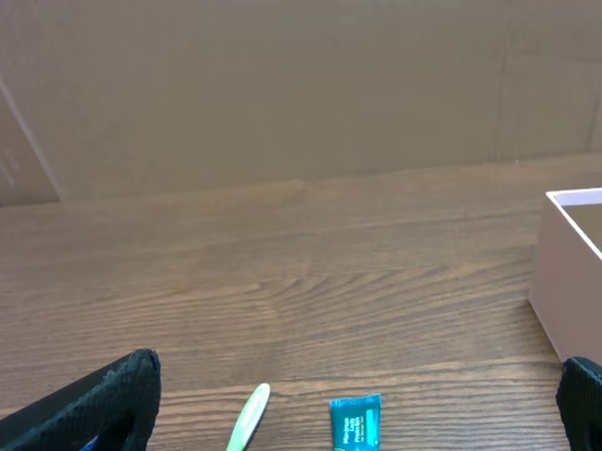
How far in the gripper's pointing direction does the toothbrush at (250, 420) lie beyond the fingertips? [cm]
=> 11.0 centimetres.
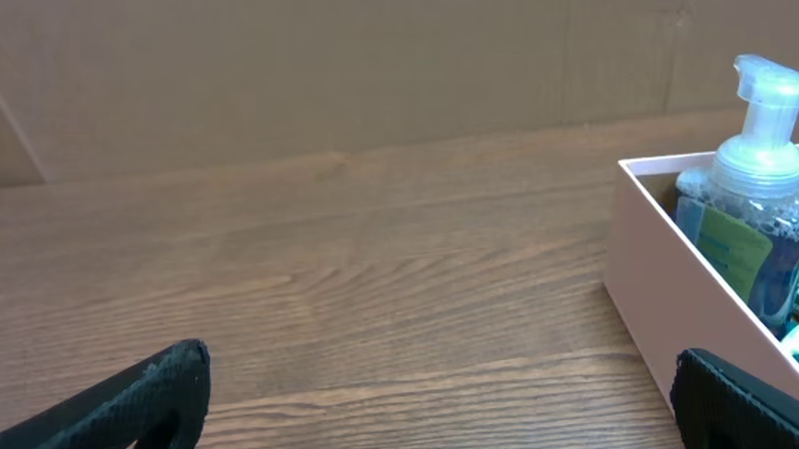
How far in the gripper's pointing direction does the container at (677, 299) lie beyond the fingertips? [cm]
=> 12.2 centimetres.
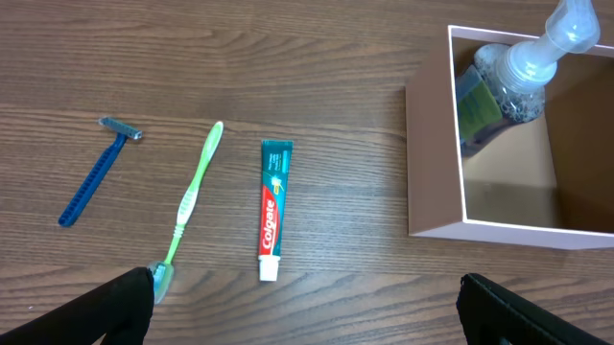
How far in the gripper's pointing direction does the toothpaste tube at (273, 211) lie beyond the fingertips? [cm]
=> 18.9 centimetres.
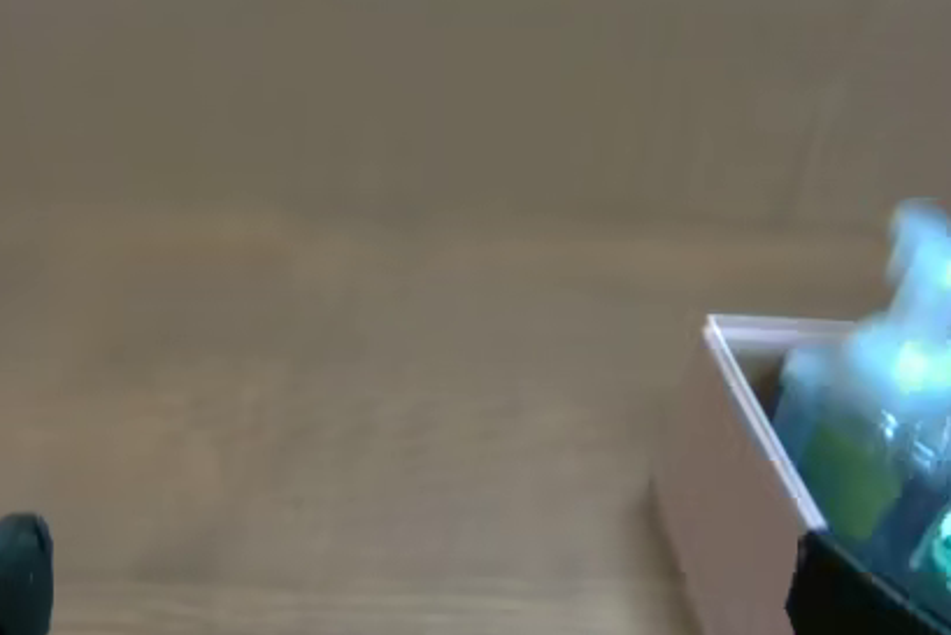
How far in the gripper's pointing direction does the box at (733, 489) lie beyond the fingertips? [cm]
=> 15.7 centimetres.
